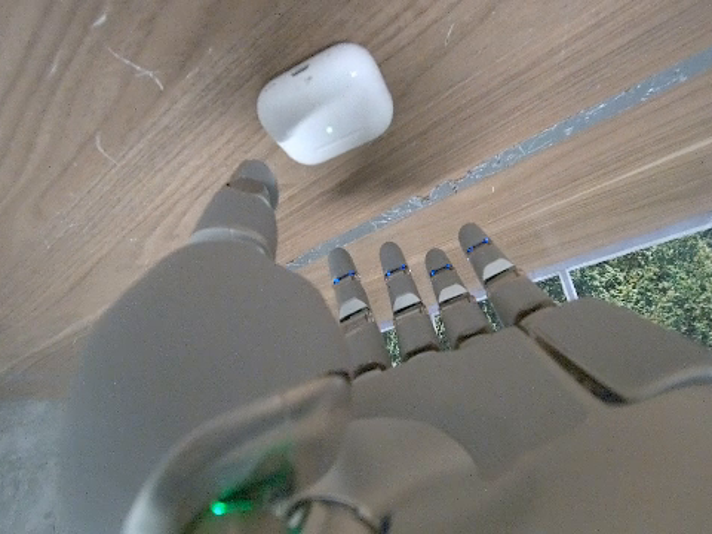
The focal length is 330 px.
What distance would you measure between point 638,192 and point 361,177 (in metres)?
0.263

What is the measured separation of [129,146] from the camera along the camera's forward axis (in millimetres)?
181

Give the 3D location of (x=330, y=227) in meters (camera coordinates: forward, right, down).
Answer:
(0.270, -0.020, -0.029)

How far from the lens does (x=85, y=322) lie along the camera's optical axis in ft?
1.210

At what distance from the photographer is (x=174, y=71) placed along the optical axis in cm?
14.9

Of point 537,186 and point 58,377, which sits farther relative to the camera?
point 58,377

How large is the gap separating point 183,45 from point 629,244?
46.6cm

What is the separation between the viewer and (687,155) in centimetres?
24.1

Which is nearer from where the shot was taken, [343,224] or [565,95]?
[565,95]

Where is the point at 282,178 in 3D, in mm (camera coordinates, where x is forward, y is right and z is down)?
(214, -45, -51)

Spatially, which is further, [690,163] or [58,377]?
[58,377]

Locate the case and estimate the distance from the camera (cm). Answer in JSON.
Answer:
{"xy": [325, 101], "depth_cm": 14.6}

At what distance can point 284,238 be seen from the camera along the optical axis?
27.5cm

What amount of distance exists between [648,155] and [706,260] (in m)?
0.202

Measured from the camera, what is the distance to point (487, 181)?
242 mm

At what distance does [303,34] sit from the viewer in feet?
0.462

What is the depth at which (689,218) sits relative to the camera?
34.3cm

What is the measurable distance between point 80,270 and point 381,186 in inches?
9.54
